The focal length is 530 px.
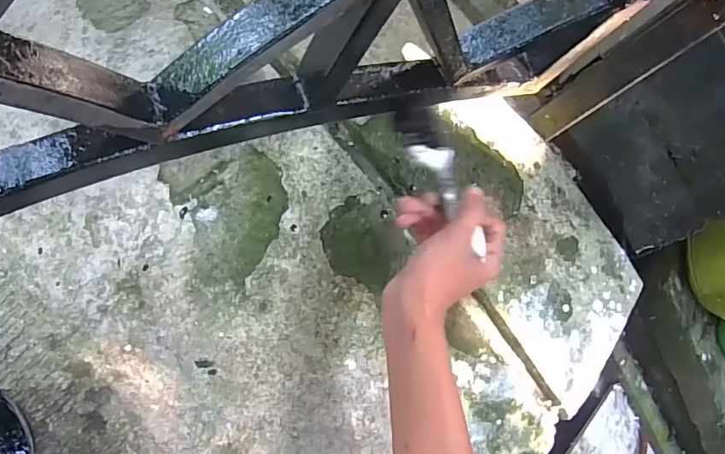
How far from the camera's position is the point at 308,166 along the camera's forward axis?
551 millimetres

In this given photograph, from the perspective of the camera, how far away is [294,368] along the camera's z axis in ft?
1.683

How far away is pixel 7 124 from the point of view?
50.5cm

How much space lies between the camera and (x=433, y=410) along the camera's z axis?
0.381 meters

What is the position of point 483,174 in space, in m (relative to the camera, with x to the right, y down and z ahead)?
(0.141, -0.063, 0.602)

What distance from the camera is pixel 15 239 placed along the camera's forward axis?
1.589ft

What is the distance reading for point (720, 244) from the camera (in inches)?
26.67

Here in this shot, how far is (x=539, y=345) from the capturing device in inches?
22.49

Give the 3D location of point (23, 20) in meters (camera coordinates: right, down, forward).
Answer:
(-0.426, -0.288, 0.538)

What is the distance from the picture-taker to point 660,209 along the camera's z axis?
612 millimetres

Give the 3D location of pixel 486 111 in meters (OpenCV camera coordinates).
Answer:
(0.150, -0.143, 0.620)

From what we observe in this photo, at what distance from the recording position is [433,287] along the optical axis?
403 mm
